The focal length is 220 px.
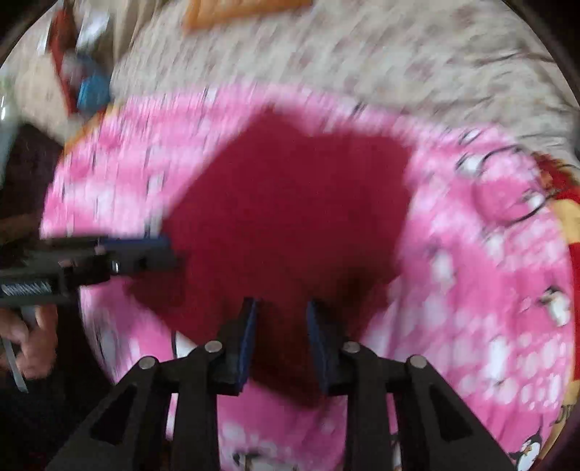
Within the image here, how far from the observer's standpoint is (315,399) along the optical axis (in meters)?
0.119

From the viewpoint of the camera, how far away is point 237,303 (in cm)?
15.6

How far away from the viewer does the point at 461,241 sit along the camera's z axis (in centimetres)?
16.0

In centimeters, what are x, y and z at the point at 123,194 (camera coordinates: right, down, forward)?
(-24.4, -8.3, 27.6)

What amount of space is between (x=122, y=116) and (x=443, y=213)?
2.843ft

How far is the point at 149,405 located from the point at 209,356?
0.102 feet

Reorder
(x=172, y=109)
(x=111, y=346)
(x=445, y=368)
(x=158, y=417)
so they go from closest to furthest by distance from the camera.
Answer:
(x=158, y=417) < (x=445, y=368) < (x=111, y=346) < (x=172, y=109)

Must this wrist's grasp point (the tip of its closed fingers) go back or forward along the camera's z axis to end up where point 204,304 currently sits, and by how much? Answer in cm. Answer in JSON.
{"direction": "forward", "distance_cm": 3.0}

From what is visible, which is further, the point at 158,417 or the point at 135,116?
the point at 135,116

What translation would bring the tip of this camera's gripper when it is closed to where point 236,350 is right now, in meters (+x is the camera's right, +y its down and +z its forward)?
(-0.018, 0.004, -0.050)

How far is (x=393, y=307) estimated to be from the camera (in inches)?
5.41

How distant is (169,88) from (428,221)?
0.737 m

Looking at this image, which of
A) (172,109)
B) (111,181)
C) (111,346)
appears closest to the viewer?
(111,346)

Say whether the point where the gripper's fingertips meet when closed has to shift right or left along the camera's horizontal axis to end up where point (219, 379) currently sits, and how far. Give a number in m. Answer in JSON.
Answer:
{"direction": "left", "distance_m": 0.022}

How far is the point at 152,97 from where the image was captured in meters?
0.505

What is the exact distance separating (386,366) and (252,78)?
541mm

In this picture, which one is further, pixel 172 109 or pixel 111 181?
pixel 172 109

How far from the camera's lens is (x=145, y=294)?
6.68 inches

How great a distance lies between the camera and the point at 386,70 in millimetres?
289

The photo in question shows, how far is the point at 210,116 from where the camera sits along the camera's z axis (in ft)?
1.454

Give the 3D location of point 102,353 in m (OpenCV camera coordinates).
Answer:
(-0.174, 0.104, 0.146)

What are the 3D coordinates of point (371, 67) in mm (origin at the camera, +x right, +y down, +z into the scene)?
(178, -352, 299)

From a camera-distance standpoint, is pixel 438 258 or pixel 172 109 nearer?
pixel 438 258

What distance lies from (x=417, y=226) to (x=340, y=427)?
0.173 meters

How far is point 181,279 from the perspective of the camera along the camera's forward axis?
0.171 m

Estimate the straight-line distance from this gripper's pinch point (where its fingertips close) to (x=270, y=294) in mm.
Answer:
27

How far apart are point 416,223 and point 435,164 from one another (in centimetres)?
16.4
